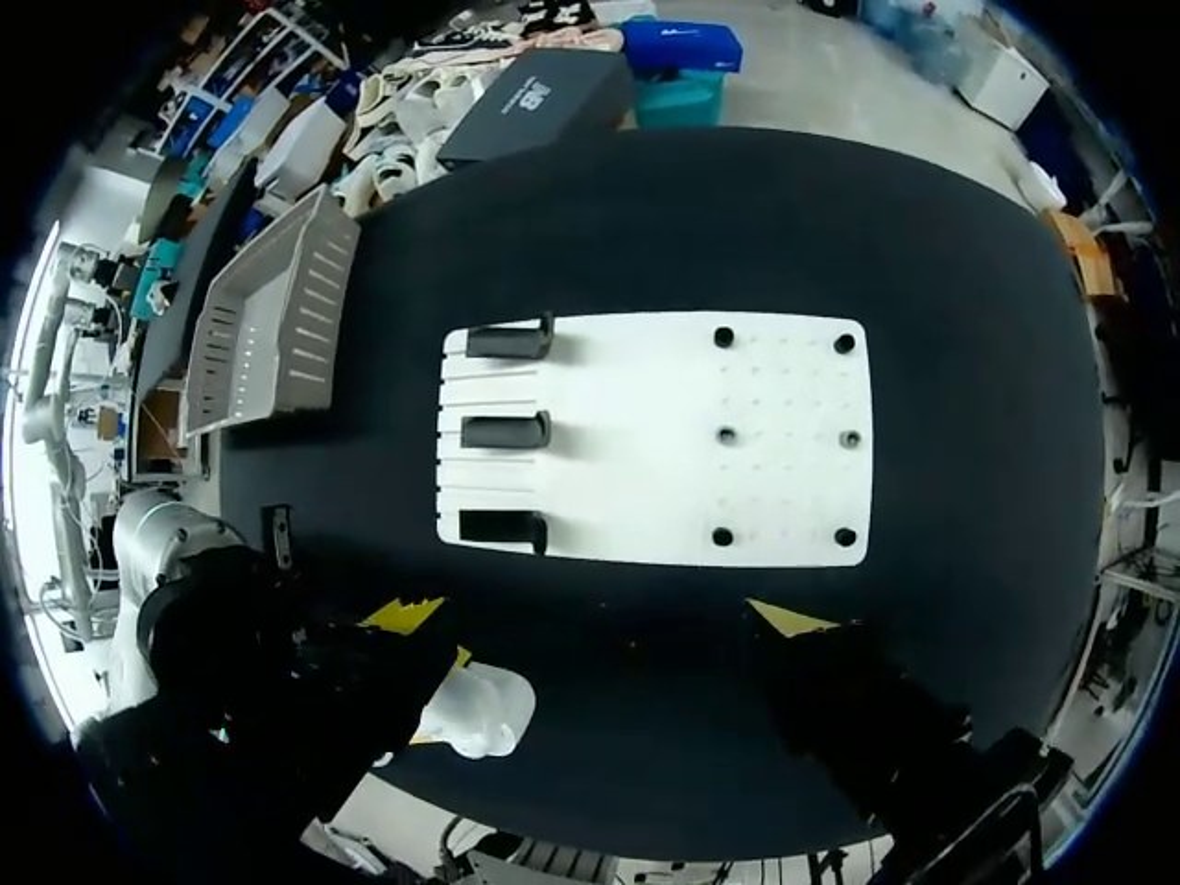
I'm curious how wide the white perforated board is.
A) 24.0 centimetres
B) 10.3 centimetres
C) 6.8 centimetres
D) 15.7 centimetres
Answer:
D)
